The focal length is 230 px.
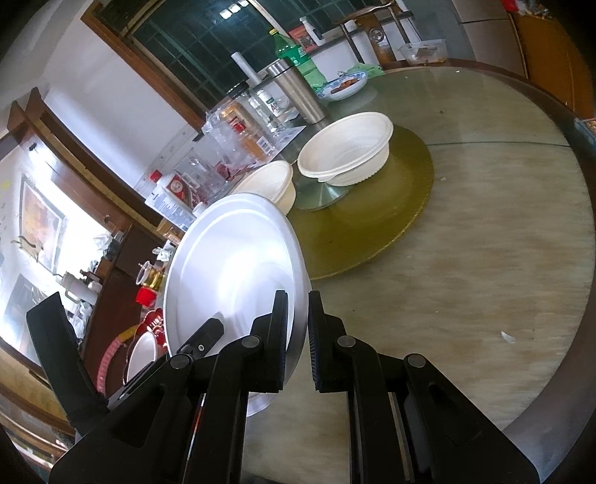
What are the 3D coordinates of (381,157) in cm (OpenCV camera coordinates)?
(10.7, -10.6, 25.6)

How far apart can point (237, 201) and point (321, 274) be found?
13.4 centimetres

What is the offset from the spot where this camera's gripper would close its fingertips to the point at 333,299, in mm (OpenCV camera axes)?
(41, 26, 117)

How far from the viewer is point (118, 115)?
45.80 inches

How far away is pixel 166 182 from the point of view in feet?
1.557

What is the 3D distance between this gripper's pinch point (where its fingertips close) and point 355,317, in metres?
0.114

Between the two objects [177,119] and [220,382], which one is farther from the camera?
[177,119]

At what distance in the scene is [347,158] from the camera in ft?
1.089

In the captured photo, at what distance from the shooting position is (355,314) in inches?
8.66

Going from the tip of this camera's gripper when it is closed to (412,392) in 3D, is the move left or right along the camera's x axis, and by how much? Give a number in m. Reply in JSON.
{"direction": "right", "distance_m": 0.035}

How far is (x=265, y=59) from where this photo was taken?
48.71 inches

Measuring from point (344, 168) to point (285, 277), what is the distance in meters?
0.146

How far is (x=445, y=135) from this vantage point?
268 mm

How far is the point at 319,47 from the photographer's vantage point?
1.106 m

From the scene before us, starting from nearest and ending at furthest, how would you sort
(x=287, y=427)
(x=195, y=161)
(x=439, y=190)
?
(x=287, y=427) < (x=439, y=190) < (x=195, y=161)

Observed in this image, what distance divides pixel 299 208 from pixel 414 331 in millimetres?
233

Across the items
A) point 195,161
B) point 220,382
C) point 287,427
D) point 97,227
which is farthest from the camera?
point 97,227

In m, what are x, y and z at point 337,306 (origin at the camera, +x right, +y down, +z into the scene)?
(0.045, 0.068, 0.238)

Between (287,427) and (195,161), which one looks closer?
(287,427)

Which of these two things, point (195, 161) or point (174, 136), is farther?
point (174, 136)

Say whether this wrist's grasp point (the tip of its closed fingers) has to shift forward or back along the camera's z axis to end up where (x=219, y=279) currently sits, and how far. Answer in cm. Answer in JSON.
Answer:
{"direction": "forward", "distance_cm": 6.7}

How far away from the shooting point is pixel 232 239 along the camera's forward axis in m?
0.188

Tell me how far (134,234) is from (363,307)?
64.24 inches

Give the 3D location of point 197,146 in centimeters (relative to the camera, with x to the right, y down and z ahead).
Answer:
(-73.9, -73.2, 151.6)

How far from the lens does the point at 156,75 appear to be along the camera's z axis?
3.468ft

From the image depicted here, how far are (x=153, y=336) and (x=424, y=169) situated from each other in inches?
17.40

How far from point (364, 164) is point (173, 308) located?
0.821 feet
